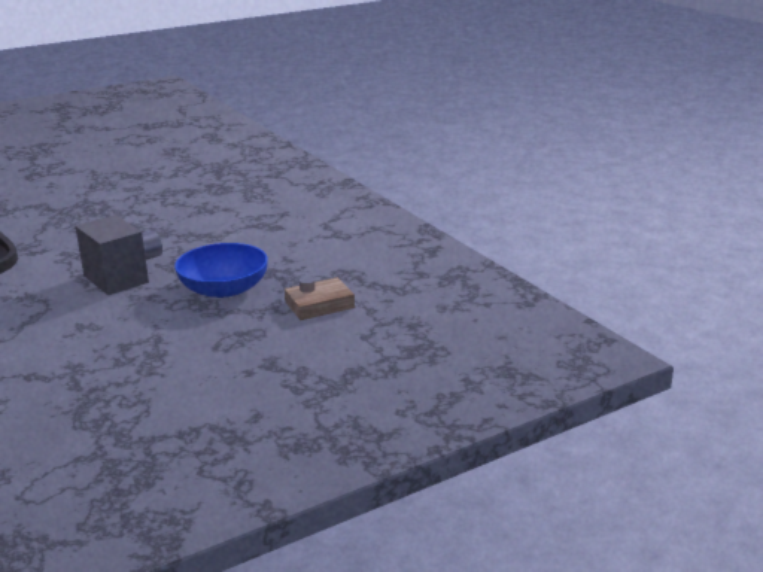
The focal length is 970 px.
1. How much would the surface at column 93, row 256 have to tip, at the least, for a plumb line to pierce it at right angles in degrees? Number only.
90
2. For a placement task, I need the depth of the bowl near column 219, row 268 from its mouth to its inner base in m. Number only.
0.034
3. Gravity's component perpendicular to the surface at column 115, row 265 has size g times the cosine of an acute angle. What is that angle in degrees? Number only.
90
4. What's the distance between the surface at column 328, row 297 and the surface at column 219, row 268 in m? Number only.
0.175
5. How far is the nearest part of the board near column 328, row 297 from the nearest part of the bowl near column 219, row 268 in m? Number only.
0.035
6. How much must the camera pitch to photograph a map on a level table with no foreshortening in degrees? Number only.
63
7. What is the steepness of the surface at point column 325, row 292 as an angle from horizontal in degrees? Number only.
1
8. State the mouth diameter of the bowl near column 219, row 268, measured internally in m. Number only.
0.107
